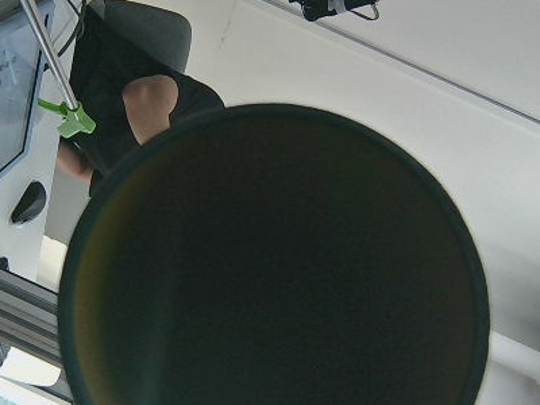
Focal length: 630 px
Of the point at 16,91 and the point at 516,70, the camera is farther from the point at 516,70.
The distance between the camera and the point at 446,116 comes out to 2.48 m.
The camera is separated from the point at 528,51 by 2.27 m.
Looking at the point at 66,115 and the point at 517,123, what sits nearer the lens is the point at 66,115.
